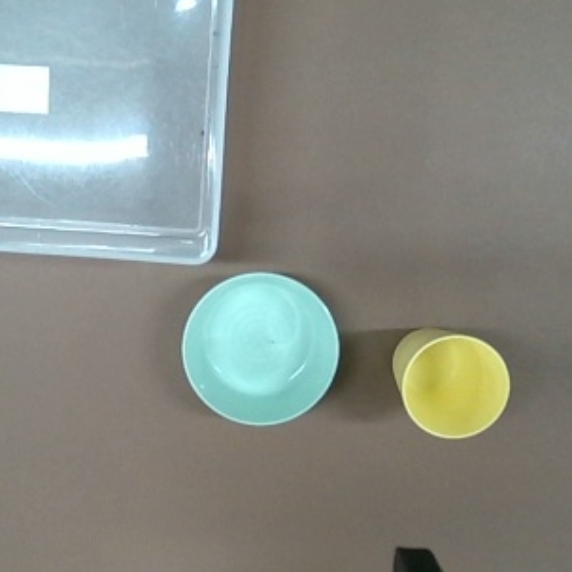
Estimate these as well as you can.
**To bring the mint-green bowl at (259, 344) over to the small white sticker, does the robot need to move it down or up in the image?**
up

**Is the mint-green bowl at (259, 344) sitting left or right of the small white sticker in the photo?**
right

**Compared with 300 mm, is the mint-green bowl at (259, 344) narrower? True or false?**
True

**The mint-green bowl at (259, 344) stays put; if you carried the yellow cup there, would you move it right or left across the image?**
left

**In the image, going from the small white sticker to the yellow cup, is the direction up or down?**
down

